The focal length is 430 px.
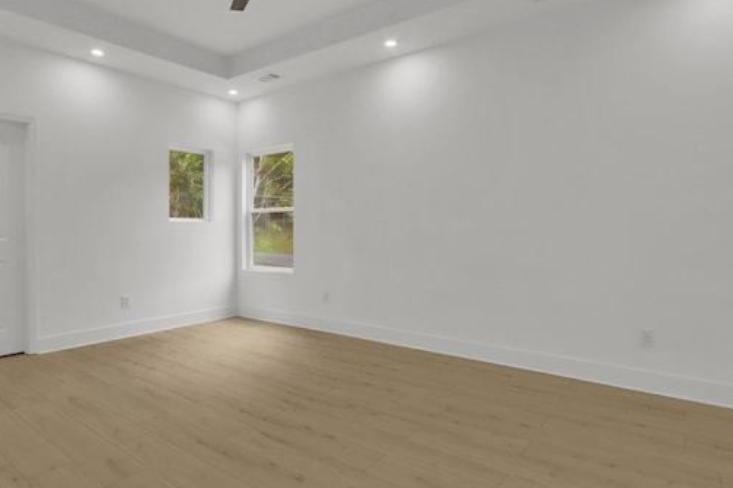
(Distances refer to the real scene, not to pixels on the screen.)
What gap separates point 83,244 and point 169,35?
7.62 feet

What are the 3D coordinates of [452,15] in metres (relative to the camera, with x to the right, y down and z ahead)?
(0.71, -1.90, 3.50)

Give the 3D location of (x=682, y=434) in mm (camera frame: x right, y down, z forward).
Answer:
(1793, 1082, 2524)

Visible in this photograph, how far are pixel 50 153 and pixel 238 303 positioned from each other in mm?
2788

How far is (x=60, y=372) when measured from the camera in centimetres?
346

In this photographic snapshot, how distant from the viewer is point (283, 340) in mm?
4521

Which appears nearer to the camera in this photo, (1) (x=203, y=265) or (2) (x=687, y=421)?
(2) (x=687, y=421)

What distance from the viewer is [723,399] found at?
292 centimetres

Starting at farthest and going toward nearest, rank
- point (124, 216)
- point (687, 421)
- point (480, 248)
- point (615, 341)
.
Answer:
point (124, 216) → point (480, 248) → point (615, 341) → point (687, 421)

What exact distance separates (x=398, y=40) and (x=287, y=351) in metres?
3.13

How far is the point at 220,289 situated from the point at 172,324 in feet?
2.56

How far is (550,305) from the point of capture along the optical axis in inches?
140

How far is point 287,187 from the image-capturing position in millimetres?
5416

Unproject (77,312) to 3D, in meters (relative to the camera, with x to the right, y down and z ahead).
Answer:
(-2.89, 0.68, 4.21)

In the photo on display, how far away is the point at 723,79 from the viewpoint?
2897mm

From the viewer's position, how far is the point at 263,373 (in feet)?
11.4

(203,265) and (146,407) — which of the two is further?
(203,265)

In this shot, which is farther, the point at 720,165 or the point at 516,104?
the point at 516,104

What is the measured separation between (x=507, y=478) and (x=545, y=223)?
2136mm

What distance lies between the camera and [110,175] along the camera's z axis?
445cm

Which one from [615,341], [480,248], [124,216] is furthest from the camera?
[124,216]

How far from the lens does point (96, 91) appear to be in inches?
170

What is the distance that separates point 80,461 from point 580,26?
4.36 metres
